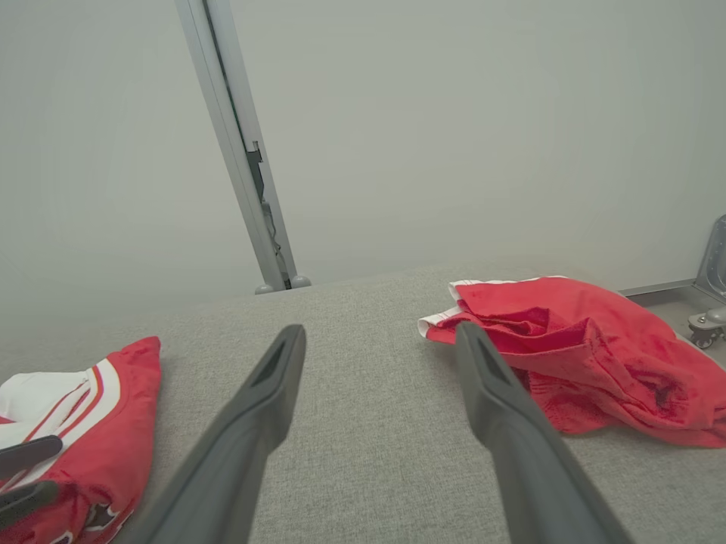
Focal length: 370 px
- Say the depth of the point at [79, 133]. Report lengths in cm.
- 61.7 cm, roughly.
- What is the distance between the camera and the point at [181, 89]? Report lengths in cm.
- Roughly 60.7 cm.
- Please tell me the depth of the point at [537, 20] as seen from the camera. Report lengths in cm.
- Estimated at 61.1 cm.
